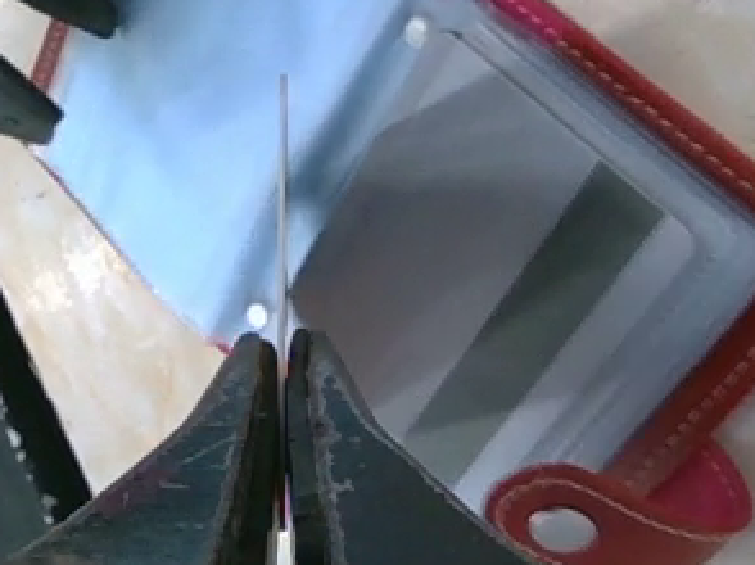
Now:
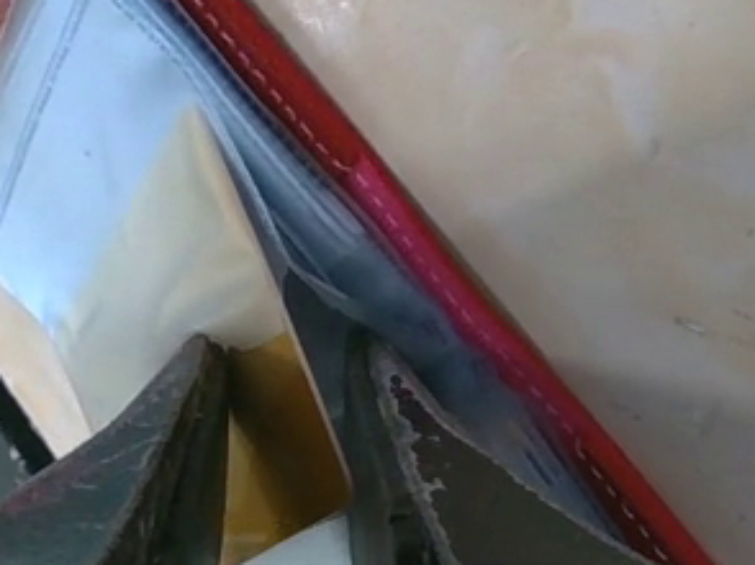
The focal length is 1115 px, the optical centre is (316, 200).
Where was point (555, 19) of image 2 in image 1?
out of view
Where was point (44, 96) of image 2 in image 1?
[195, 1]
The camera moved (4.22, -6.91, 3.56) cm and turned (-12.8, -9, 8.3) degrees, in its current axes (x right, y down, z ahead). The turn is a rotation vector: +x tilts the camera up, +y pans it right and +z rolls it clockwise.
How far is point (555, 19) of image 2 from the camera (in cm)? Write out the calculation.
Same point in image 1: out of view, so can't triangulate
Depth ≈ 10.9 cm
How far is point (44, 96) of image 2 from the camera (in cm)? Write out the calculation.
Same point in image 1: (195, 1)
Lens distortion: small
With the camera's turn undone = (195, 1) rotated by (12.8, 9, -8.3) degrees = (321, -260)
Disparity in y = -260 - 96 = -356 px
Pixels from centre = -260 - 200 = -460 px
Depth = (focal length · move down - pixels from centre · move ahead) / disparity = (1115 · (-6.91) - (-460) · 3.56) / (-356) = (-7704.65 - (-1637.6)) / (-356) = -6067.05 / (-356) = 17.0 cm
